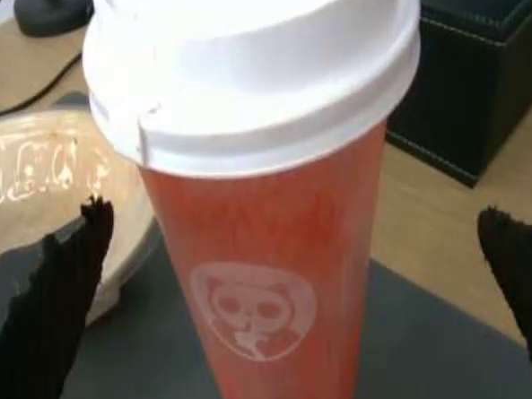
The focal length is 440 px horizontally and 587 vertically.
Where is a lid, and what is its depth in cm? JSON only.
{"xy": [253, 39], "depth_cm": 8.1}
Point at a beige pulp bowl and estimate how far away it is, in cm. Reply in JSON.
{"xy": [11, 180], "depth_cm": 31.2}
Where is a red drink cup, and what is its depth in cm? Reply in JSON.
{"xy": [249, 117], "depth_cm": 8.5}
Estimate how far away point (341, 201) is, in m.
0.104
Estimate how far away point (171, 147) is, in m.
0.089
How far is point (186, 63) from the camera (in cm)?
8.5
